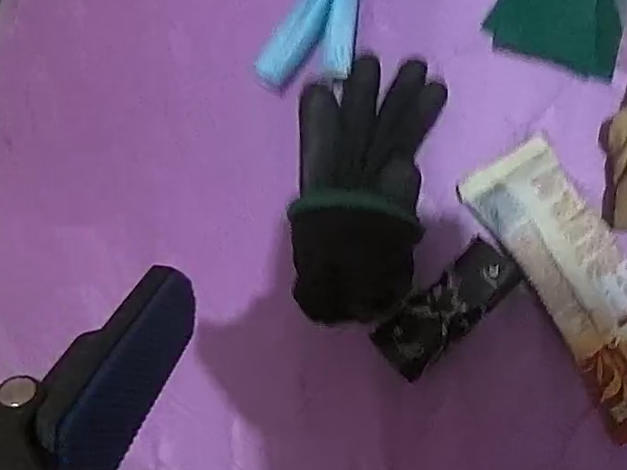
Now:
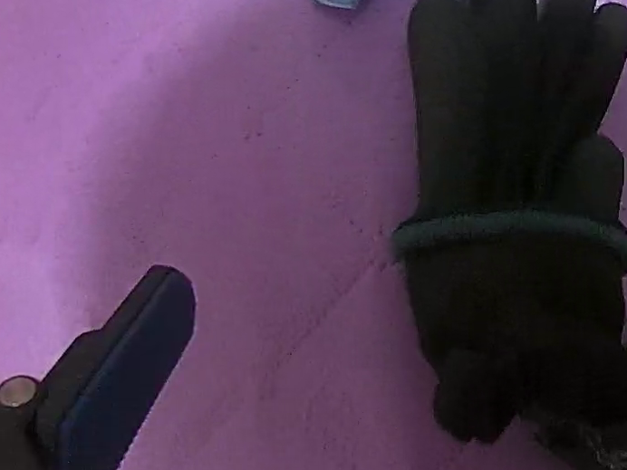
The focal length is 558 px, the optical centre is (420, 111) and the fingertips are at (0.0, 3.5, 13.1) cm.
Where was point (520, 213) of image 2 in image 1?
[343, 196]
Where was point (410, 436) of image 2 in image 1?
[301, 342]
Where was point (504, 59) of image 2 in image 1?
[351, 118]
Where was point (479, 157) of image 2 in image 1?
[329, 169]
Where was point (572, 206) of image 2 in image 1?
[377, 196]
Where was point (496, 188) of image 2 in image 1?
[337, 185]
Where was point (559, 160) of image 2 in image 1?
[376, 173]
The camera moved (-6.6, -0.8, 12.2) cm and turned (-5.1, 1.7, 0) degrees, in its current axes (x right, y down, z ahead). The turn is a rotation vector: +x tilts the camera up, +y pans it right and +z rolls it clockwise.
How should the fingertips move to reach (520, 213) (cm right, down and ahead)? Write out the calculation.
Same point in image 1: (343, 196)
Lens distortion: small
With the camera's turn undone = (343, 196) rotated by (5.1, -1.7, 0) degrees = (327, 146)
Parallax in x = 327 - 520 = -193 px
Pixels from centre = 327 - 420 = -93 px
Depth = (focal length · move right - pixels from centre · move ahead) / parallax = (558 · (-6.6) - (-93) · 12.2) / (-193) = (-3682.8 - (-1134.6)) / (-193) = -2548.2 / (-193) = 13.2 cm
Right of the camera = (x - centre x) · depth / focal length = (520 - 420) · 13.2 / 558 = 2.4 cm
Down from the camera = (y - centre y) · depth / focal length = (213 - 111) · 13.2 / 558 = 2.4 cm
From the fingertips = (right, down, depth) - fingertips = (2.4, 2.4, 13.2) - (0.0, 3.5, 13.1) = (2.4, -1.1, 0.1) cm
Between the fingers? maybe
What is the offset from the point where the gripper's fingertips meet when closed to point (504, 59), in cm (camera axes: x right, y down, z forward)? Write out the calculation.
Same point in image 1: (351, 118)
Lens distortion: small
With the camera's turn undone = (351, 118) rotated by (5.1, -1.7, 0) degrees = (334, 68)
Parallax in x = 334 - 504 = -170 px
Pixels from centre = 334 - 420 = -86 px
Depth = (focal length · move right - pixels from centre · move ahead) / parallax = (558 · (-6.6) - (-86) · 12.2) / (-170) = (-3682.8 - (-1049.2)) / (-170) = -2633.6 / (-170) = 15.5 cm
Right of the camera = (x - centre x) · depth / focal length = (504 - 420) · 15.5 / 558 = 2.3 cm
Down from the camera = (y - centre y) · depth / focal length = (59 - 111) · 15.5 / 558 = -1.4 cm
From the fingertips = (right, down, depth) - fingertips = (2.3, -1.4, 15.5) - (0.0, 3.5, 13.1) = (2.3, -4.9, 2.4) cm
Between the fingers? no
